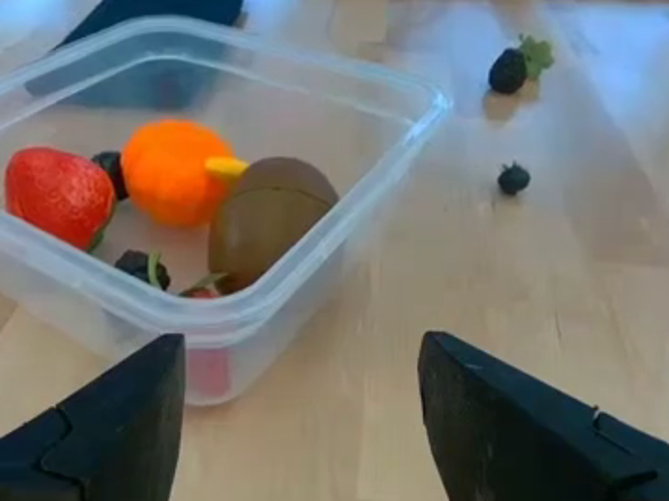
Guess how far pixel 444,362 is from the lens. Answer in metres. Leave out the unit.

0.095

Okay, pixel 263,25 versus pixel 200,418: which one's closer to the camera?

pixel 200,418

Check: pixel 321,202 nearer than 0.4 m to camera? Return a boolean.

True

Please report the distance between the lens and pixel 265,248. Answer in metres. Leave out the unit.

0.203

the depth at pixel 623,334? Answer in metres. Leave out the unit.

0.255

